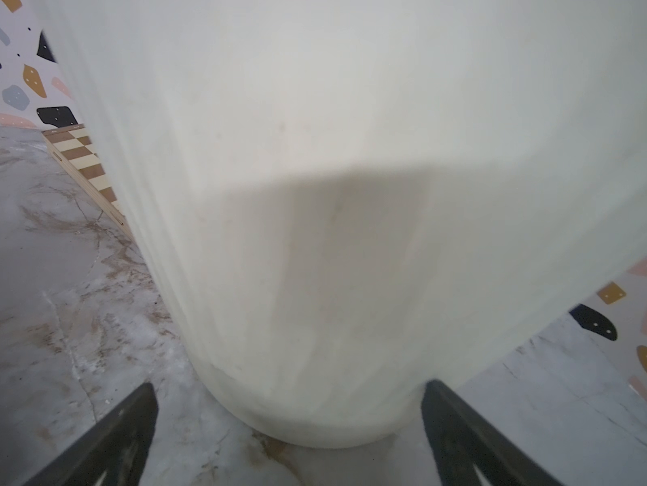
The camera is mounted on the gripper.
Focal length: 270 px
**Is the surface at (94, 257) further away from the camera than the surface at (141, 452)? (Y/N)**
Y

**Is it the surface at (459, 375) or the surface at (164, 357) that's farther from the camera?**
the surface at (164, 357)

**Which is the far one, the surface at (468, 445) or the surface at (3, 387)?**
the surface at (3, 387)

**Is the surface at (40, 302) less than 35 cm from the camera? (Y/N)**
Y

**Kindly provide the distance between the surface at (3, 387) and the surface at (459, 375).**
24.8 cm

**The surface at (164, 357) and the surface at (141, 452): distance?**
10.8 cm

